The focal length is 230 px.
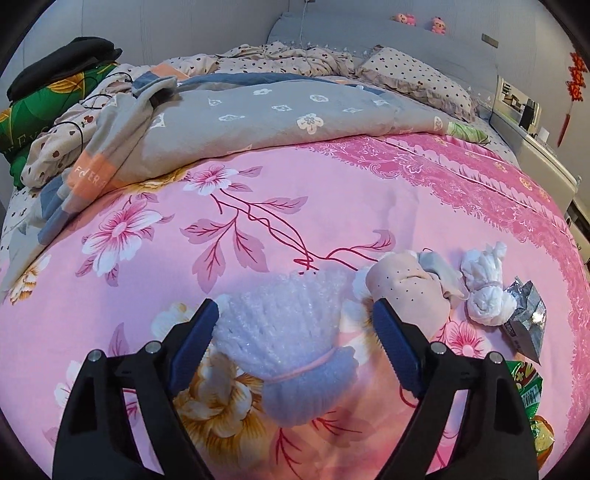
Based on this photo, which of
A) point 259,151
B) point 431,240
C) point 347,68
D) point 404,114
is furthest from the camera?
point 347,68

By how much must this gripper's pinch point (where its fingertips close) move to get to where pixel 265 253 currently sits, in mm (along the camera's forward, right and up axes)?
(51, -25, 24)

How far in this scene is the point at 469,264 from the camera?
0.17 m

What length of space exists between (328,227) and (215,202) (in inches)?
4.50

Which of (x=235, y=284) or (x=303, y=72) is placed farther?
(x=303, y=72)

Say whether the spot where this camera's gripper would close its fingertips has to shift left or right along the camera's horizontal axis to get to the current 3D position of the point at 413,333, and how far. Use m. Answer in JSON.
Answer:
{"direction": "right", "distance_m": 0.049}

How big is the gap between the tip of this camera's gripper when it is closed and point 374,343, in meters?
0.07

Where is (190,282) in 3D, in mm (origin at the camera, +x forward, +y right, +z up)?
(157, -80, -32)

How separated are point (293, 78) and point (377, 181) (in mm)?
544

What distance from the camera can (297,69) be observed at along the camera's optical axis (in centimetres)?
95.5

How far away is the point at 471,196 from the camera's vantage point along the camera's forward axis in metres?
0.27

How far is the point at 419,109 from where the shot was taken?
0.43m

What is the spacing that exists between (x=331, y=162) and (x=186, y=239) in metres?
0.21

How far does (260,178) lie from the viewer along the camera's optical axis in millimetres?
253

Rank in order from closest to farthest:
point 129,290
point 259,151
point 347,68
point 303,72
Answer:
point 129,290, point 259,151, point 303,72, point 347,68

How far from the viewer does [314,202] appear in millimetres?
231

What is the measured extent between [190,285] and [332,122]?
0.32 meters

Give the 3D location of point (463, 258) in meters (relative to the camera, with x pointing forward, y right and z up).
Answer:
(0.184, 0.170, -0.019)

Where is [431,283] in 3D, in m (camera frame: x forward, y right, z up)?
(0.124, 0.086, -0.028)

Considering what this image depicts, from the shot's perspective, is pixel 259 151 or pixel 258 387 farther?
pixel 259 151

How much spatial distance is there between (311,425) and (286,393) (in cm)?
4.1

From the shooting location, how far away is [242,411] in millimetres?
102

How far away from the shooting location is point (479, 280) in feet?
0.49

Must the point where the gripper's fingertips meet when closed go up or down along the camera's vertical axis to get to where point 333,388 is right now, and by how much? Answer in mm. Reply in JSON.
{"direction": "down", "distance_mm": 39}

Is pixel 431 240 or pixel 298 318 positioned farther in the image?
pixel 431 240

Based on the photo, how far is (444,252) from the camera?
192 millimetres

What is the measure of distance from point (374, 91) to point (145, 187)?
0.69 metres
